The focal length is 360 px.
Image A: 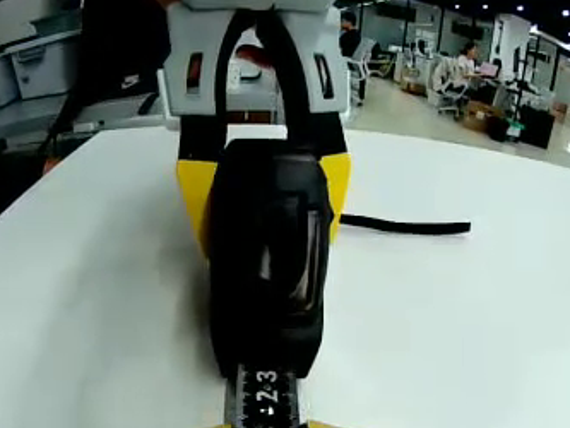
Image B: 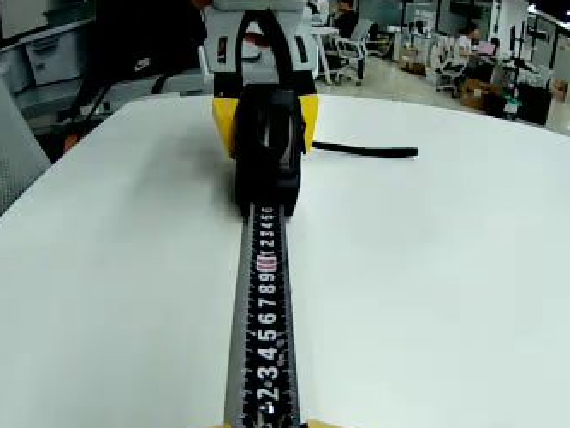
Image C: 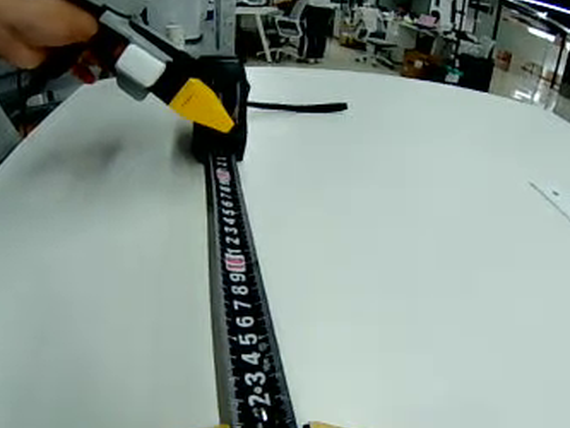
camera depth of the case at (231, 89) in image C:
27.7 centimeters
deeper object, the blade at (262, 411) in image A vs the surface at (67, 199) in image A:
the surface at (67, 199) in image A
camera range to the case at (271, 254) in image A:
12.3 centimeters
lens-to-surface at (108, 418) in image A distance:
11.6 centimeters
